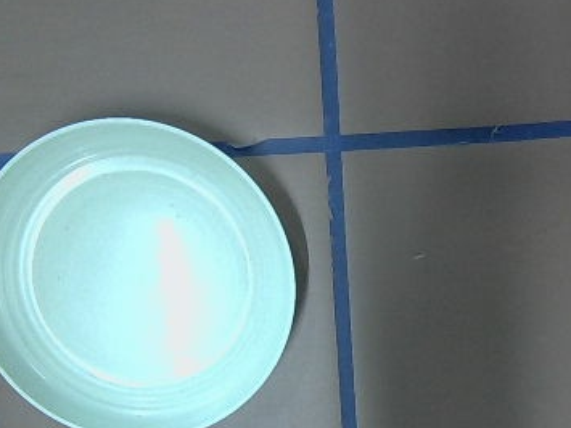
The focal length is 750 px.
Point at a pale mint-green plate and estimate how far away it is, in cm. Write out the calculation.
Position in the image: (131, 282)
Endpoints: (56, 132), (203, 427)
Span in the image = √((203 - 56)² + (427 - 132)²) = 330 px
Actual span ≈ 20.0 cm
Depth = focal length × actual span / span in the image = 750 × 20.0 / 330 = 45.5 cm
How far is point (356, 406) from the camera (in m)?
0.498
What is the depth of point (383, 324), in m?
0.485
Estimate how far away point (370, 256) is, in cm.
47.5
